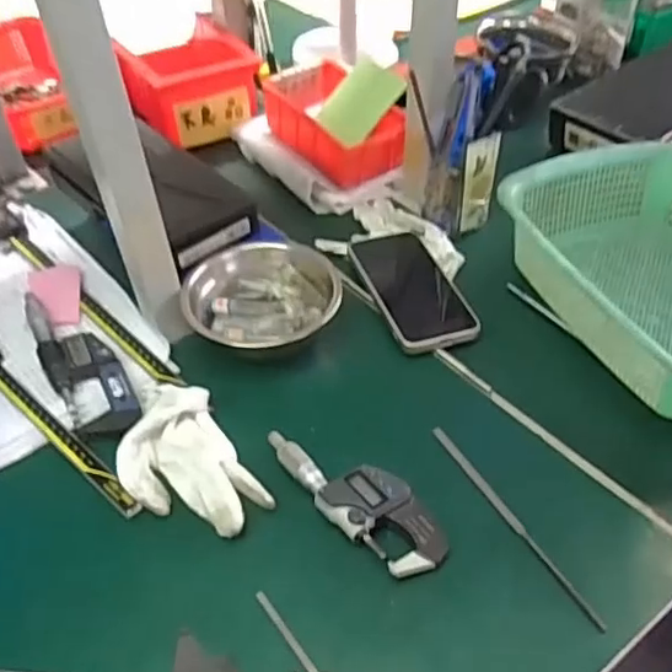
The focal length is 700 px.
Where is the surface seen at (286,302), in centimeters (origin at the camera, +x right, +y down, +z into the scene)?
(-3.8, -2.1, 60.7)

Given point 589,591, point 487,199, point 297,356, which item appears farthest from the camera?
point 487,199

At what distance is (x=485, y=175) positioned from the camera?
690mm

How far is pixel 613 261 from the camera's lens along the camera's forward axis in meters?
0.68

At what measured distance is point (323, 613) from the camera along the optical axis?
0.43 meters

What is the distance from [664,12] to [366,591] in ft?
2.89

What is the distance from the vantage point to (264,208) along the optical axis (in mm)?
776

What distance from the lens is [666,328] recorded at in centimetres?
61.8

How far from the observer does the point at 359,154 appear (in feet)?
2.51

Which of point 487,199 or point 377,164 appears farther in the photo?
point 377,164

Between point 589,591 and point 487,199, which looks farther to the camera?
point 487,199

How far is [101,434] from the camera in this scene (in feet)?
1.81

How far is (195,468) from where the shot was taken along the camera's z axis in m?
0.51

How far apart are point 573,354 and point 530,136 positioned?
1.459 ft

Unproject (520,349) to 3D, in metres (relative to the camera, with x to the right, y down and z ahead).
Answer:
(0.162, 0.016, 0.607)

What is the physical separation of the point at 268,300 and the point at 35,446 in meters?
0.22

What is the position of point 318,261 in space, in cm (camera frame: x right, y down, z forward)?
(-1.1, -5.6, 63.3)

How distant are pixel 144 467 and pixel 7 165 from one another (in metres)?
0.42

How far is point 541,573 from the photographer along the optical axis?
445 millimetres

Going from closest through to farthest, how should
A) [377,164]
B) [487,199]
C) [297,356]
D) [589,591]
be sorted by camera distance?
[589,591] < [297,356] < [487,199] < [377,164]

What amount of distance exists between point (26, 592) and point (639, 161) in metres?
0.63

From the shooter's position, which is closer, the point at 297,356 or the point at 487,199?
the point at 297,356

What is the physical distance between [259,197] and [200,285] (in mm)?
203
